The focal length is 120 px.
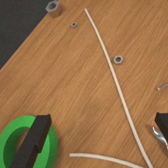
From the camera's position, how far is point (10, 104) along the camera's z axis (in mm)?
296

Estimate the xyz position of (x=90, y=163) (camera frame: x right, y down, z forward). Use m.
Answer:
(0.010, 0.128, 0.196)

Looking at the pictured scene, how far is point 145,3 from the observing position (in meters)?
0.263

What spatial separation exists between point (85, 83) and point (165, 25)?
0.192m

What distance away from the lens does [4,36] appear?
535 mm

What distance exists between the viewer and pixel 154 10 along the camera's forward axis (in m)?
0.249

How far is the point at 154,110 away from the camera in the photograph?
0.189m

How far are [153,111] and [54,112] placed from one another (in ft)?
0.592

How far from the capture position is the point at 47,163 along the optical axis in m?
0.199

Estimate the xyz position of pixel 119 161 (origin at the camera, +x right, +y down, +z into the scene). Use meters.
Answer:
(0.052, 0.114, 0.179)

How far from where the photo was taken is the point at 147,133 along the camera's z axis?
0.598 ft

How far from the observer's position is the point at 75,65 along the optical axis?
10.66 inches

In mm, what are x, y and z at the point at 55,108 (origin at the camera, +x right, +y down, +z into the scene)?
(-56, 49, 252)

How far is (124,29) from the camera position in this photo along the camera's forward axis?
10.21 inches

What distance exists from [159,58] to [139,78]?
0.051 m

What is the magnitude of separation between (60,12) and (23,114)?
0.278 m

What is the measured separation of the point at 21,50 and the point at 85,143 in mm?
297
